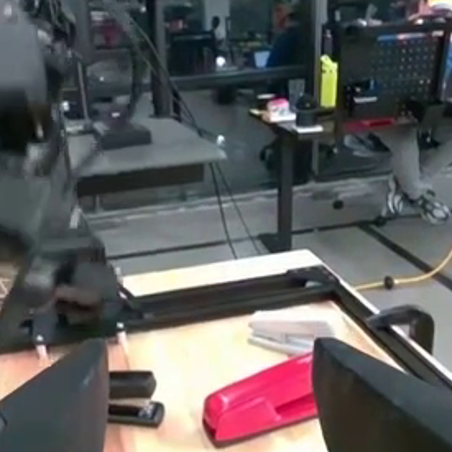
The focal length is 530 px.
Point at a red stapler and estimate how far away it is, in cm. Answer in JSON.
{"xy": [267, 401], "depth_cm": 51.8}
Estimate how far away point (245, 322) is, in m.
0.72
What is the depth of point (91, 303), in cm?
71.3
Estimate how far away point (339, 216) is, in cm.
349.4
